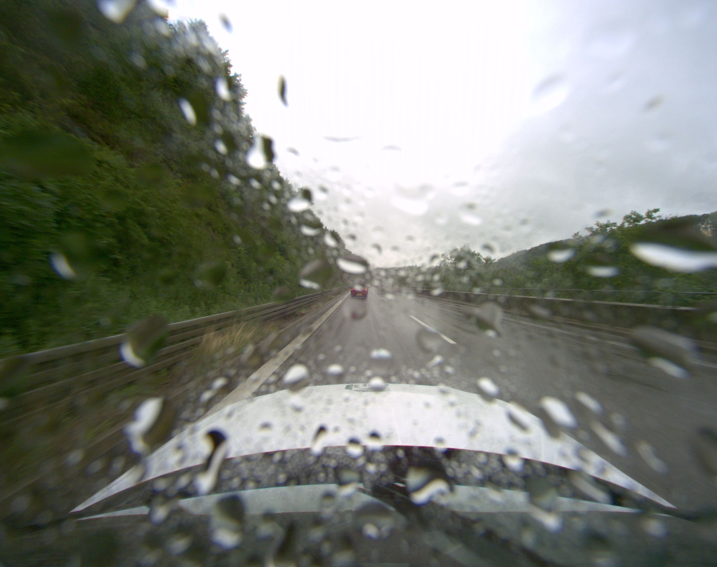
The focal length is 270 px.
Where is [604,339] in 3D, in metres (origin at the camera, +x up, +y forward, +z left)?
(-1.48, 6.99, -6.28)

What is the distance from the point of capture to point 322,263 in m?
42.6

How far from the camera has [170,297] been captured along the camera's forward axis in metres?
6.83

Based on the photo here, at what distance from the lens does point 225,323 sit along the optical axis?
5.86 metres

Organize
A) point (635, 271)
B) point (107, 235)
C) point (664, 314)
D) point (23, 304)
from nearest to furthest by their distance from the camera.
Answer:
point (23, 304), point (107, 235), point (664, 314), point (635, 271)

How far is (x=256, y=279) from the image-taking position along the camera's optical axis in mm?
14216

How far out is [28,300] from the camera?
3741 millimetres

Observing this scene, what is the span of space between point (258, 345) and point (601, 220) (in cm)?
1925

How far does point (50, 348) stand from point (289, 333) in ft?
16.2

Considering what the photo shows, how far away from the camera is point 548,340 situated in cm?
696

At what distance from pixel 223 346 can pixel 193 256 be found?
14.2 feet

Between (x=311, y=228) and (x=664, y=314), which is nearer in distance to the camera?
(x=664, y=314)

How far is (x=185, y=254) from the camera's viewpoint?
26.5 feet

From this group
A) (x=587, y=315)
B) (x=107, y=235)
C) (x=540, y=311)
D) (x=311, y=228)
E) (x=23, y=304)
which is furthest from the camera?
(x=311, y=228)

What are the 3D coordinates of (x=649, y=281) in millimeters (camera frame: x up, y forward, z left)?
(41, 12882, -13755)

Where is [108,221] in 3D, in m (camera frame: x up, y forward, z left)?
(1.19, 5.41, 5.15)

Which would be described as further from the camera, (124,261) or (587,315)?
(587,315)

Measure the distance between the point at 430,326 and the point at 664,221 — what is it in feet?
70.8

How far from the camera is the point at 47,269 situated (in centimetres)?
401

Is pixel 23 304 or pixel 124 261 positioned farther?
pixel 124 261

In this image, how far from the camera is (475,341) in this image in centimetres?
706

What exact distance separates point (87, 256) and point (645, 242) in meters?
20.3

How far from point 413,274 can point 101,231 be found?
69474mm
